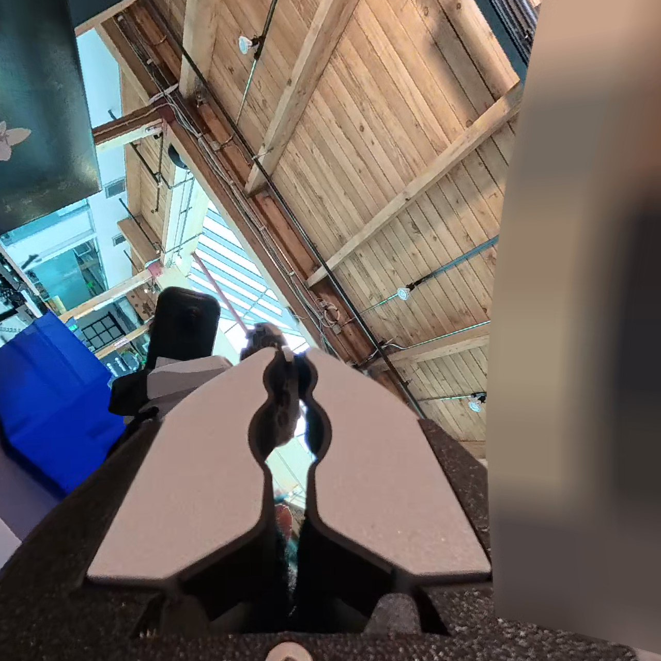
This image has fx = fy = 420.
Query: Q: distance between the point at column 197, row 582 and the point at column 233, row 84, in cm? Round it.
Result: 522 centimeters
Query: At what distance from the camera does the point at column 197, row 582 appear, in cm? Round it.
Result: 6 centimeters
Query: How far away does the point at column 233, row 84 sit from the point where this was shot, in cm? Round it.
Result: 453 centimeters
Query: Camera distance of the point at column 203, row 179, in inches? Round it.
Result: 188 inches
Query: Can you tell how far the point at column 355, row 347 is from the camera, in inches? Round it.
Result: 195 inches
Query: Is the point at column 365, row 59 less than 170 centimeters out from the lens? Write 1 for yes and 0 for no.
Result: 0
